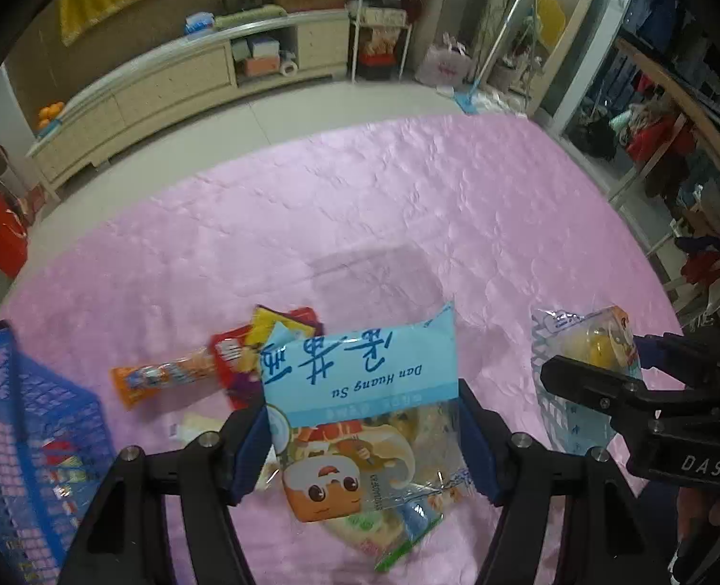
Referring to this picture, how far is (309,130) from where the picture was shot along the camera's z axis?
994 mm

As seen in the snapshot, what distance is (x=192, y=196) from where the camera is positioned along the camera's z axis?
0.868 ft

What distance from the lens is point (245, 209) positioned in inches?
10.19

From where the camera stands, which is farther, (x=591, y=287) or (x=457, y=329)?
(x=591, y=287)

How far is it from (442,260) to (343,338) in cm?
17.9

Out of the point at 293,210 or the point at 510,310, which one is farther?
the point at 293,210

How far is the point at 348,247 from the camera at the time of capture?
24.7cm

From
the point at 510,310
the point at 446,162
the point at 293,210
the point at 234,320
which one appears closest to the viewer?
the point at 234,320

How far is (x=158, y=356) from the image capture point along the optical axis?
0.624 ft

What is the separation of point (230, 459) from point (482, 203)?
1.033 ft

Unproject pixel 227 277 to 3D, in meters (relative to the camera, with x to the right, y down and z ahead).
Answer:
(-0.111, -0.014, 0.226)

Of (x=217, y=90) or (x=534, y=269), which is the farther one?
(x=217, y=90)

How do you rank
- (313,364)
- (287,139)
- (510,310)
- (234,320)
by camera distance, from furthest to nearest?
1. (287,139)
2. (510,310)
3. (234,320)
4. (313,364)

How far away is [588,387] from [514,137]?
43.3cm

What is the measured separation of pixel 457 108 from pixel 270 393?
1.55 m

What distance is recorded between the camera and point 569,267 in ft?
0.86

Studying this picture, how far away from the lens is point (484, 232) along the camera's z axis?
0.27 metres

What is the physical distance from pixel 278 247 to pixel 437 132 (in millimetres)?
267

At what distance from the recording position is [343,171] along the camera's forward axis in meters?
0.29

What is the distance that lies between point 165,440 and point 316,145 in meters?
0.33

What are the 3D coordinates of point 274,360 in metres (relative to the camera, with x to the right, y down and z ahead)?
(-0.028, 0.022, 0.090)

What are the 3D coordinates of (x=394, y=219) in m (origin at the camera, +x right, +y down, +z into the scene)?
(0.033, -0.069, 0.266)

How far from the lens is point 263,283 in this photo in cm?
22.6
